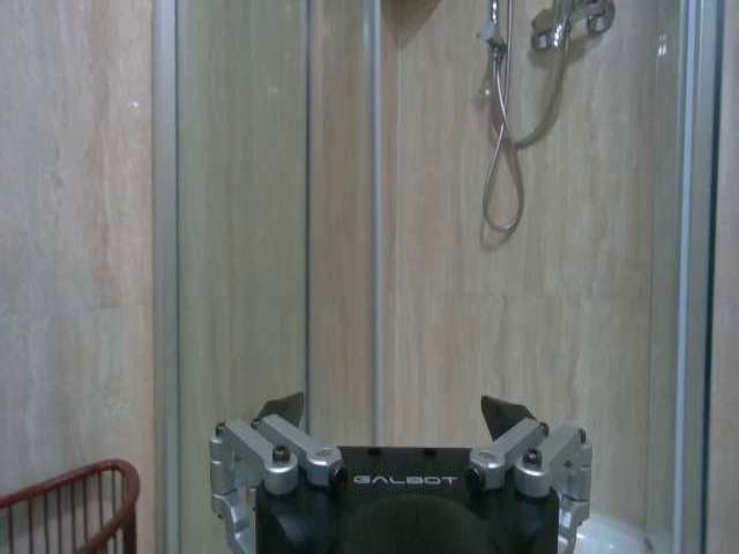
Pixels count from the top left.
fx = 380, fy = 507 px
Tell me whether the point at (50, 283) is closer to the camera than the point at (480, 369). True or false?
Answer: True
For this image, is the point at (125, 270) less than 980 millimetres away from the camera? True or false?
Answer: True
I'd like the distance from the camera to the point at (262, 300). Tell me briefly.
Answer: 576 millimetres.
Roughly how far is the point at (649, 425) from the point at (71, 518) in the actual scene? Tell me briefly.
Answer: Somewhere around 1245 millimetres.
